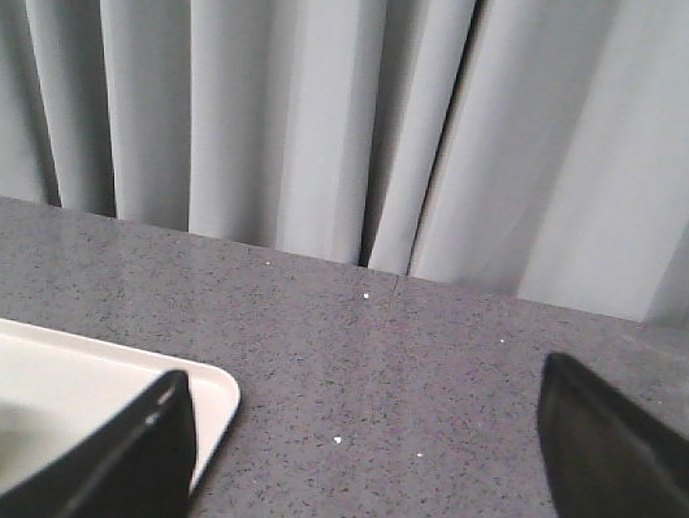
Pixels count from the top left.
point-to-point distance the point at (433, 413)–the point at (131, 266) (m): 0.321
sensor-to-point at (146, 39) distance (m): 0.623
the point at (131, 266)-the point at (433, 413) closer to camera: point at (433, 413)
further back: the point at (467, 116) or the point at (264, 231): point at (264, 231)
